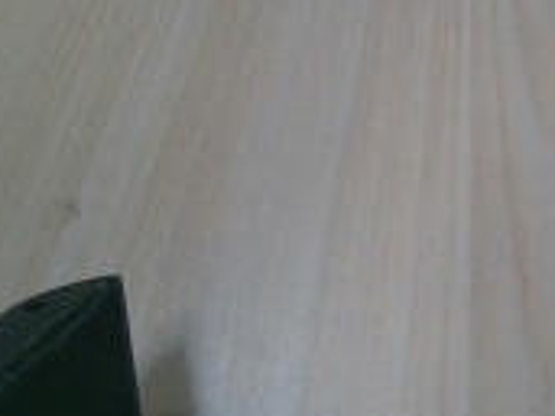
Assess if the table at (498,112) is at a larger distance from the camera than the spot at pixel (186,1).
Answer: No
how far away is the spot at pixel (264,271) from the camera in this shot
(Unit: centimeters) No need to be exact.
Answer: 11 cm
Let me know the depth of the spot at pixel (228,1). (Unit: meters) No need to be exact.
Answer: 0.14 m
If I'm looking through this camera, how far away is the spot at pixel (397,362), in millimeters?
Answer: 100 mm
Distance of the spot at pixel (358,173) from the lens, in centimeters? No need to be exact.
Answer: 12 cm
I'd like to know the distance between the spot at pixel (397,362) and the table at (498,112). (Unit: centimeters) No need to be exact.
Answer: 5 cm
